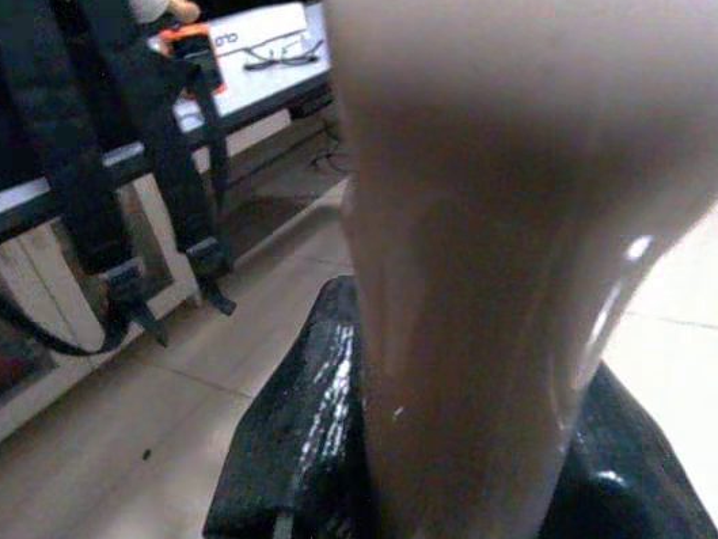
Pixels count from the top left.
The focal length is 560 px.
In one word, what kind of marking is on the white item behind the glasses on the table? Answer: Letters
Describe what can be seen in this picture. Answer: A blurry, shiny, pale brown object fills much of the view, with glossy black parts behind it and a light tiled floor below. On the left, dark straps with buckles hang in front of a table that holds a pair of glasses, an orange and black item and a white item.
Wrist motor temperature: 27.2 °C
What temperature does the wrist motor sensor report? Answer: 27.2 °C
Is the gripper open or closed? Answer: The black jaws look at least partly open, with a large pale brown object in front of or between them.
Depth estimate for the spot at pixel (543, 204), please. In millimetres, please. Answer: 48
